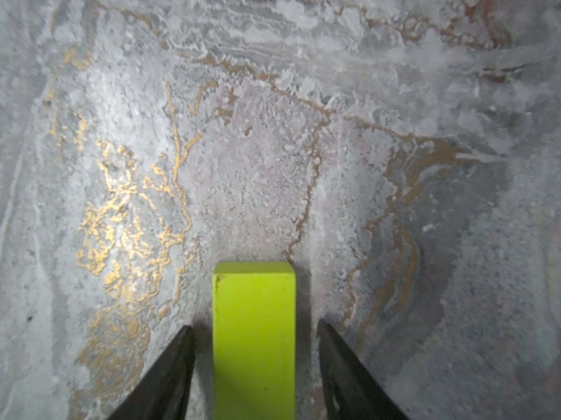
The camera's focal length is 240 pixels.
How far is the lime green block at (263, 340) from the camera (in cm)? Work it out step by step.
True size ≈ 2.9 cm
Edges: (213, 340), (295, 340)
Size in the image = 295 - 213 = 82 px
Distance from the camera = focal length · true size / size in the image = 240 · 2.9 / 82 = 8.5 cm
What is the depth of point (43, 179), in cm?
9.2
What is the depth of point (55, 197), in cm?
9.2
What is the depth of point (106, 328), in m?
0.096
